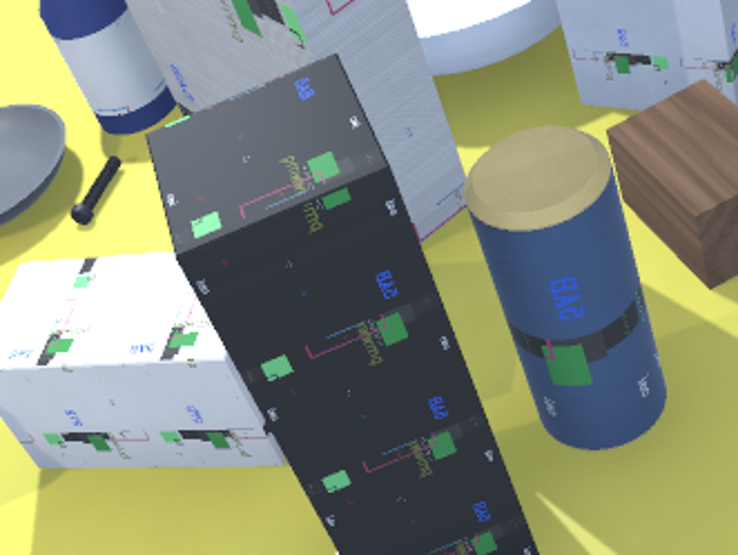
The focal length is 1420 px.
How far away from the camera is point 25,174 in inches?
33.07

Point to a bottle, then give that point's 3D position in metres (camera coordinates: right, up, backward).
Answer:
(96, 34), at (-0.153, 0.136, -0.796)

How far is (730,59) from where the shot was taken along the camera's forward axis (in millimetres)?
667

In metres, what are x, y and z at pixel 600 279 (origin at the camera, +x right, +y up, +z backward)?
(0.083, -0.001, -0.511)

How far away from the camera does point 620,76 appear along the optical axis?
2.320 ft

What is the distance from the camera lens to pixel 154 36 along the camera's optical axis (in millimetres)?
778

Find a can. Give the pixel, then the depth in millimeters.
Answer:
(569, 284), 507 millimeters

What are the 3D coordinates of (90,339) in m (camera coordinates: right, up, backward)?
(-0.120, -0.027, -0.607)

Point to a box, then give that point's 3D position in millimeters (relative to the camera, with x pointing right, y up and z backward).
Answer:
(340, 333), at (-9, -18, -450)

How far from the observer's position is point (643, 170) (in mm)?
625

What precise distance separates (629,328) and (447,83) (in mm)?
285

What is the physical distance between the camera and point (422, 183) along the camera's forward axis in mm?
680

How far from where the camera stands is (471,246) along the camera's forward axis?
2.249 ft

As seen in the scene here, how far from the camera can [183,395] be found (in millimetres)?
598
